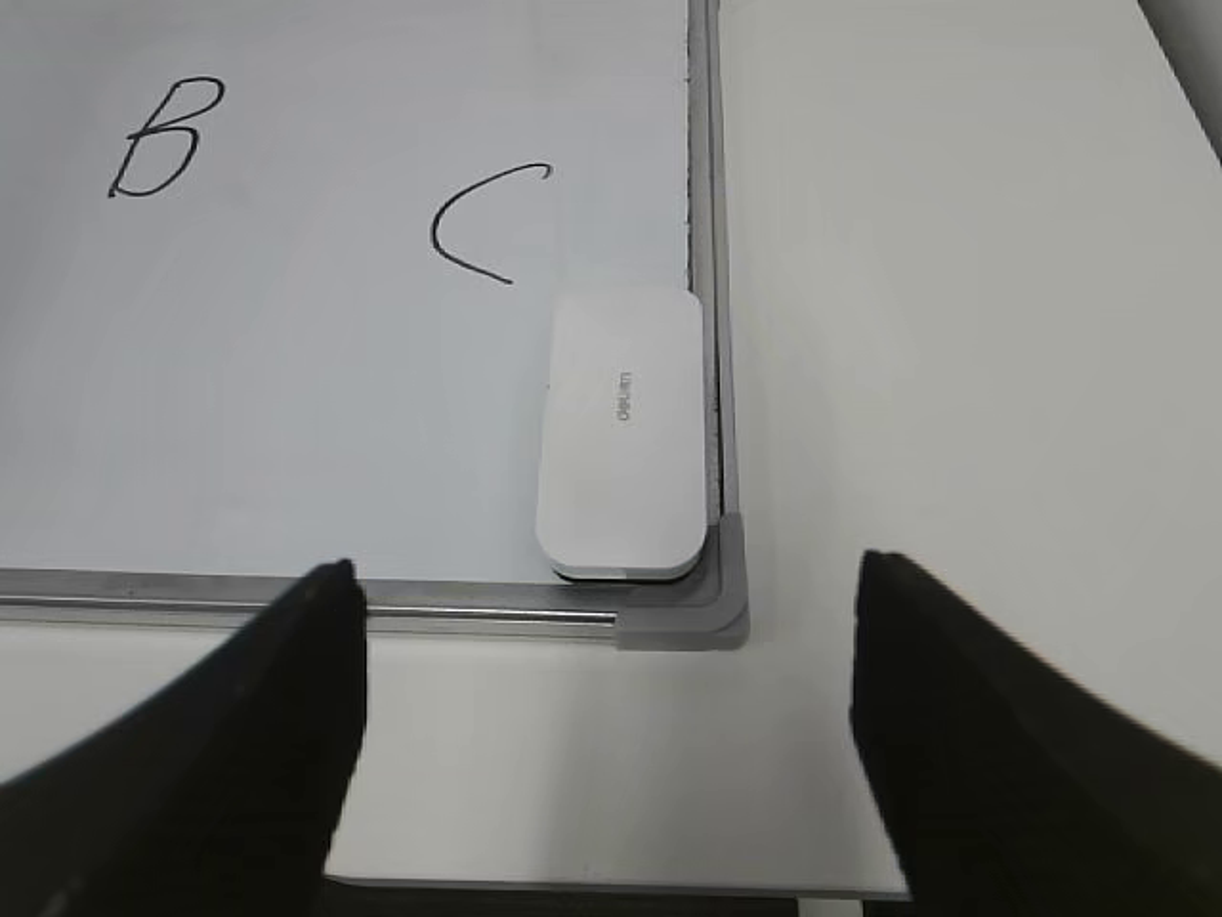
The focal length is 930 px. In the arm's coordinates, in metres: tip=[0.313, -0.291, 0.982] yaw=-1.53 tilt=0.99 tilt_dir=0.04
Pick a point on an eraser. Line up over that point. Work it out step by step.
Eraser: at (621, 432)
Where the gripper would land: (602, 856)
Offset right in the image: about 0.009 m
Offset up in the image: about 0.141 m
Image right, in the arm's axes = (cos(yaw), sin(yaw)) = (cos(-1.53), sin(-1.53)) = (0.041, -0.999)
Image up, in the arm's axes = (-sin(yaw), cos(yaw)) = (0.999, 0.041)
Move = offset right * image right + offset up * image up = 0.009 * (0.041, -0.999) + 0.141 * (0.999, 0.041) = (0.141, -0.003) m
Goal = tip + move = (0.313, -0.291) + (0.141, -0.003) = (0.454, -0.294) m
Distance to move = sqrt(0.141^2 + (-0.003)^2) = 0.141 m
Lined up before moving (within 0.02 m)? 0.141 >= 0.02, so no
